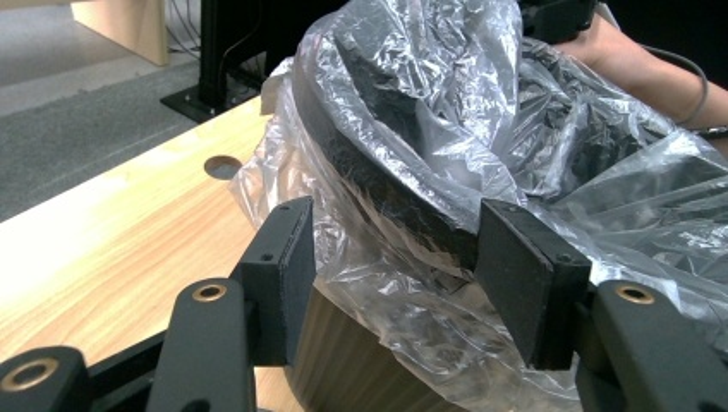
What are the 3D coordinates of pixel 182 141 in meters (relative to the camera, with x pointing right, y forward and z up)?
(-0.244, 0.500, 0.087)

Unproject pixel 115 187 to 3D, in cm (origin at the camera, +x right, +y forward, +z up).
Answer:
(-27.8, 41.5, 2.0)

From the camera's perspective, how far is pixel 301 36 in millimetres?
1445

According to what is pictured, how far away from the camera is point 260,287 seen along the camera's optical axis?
71 mm

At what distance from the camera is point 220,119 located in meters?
0.56

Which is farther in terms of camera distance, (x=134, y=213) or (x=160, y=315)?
(x=134, y=213)

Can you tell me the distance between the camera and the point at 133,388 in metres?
0.06

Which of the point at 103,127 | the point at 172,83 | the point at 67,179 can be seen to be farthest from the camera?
the point at 172,83

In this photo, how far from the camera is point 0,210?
105.3 centimetres

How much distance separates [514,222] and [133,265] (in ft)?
1.24

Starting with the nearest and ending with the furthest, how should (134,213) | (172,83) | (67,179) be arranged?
1. (134,213)
2. (67,179)
3. (172,83)

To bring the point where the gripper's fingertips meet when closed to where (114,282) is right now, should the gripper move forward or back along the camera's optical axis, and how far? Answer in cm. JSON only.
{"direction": "forward", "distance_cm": 22.6}

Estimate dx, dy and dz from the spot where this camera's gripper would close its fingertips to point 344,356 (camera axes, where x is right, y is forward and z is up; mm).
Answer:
(-22, 125, -89)

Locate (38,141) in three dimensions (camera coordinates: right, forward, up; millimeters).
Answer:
(-1114, 1266, 221)

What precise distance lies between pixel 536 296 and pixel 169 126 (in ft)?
5.54

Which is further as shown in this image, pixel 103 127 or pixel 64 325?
pixel 103 127

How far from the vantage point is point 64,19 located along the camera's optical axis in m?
1.86

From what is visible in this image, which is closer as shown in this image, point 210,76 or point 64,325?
point 64,325

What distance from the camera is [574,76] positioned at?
27.5 centimetres

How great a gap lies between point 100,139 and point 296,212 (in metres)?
1.59

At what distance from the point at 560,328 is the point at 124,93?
191.1 cm

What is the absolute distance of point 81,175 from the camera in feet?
3.98

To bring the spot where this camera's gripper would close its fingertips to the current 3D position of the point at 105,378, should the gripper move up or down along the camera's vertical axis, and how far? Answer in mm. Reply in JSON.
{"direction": "down", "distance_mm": 21}

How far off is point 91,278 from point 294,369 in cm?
20.6

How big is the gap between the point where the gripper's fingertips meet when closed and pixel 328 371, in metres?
0.18

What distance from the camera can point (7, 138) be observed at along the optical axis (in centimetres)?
124.3

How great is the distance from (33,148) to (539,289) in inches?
64.87
